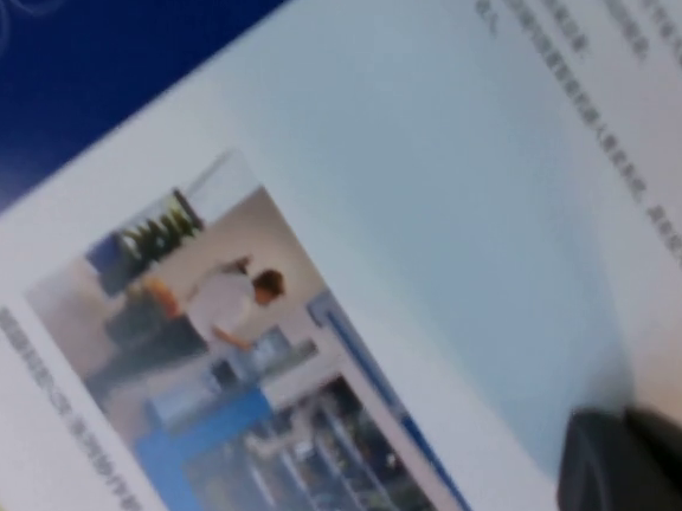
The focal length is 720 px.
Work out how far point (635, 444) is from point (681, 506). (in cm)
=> 1.6 cm
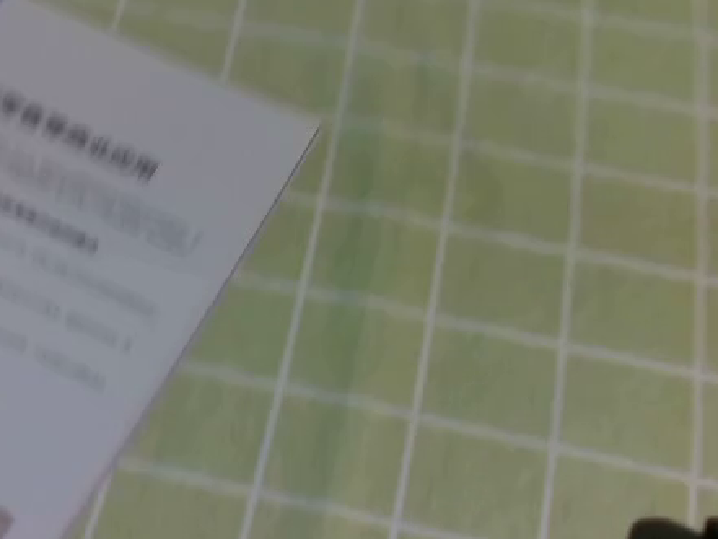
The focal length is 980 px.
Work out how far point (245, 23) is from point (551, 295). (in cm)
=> 16.9 cm
